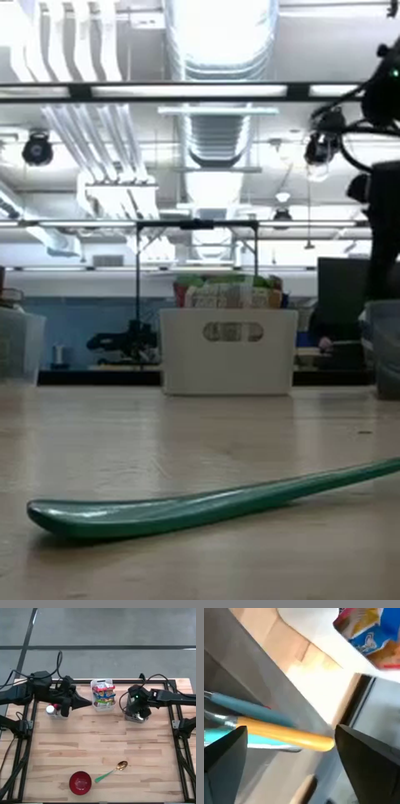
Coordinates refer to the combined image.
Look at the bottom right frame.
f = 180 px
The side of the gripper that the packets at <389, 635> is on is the right.
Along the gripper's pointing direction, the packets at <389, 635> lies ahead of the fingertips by 5 centimetres.
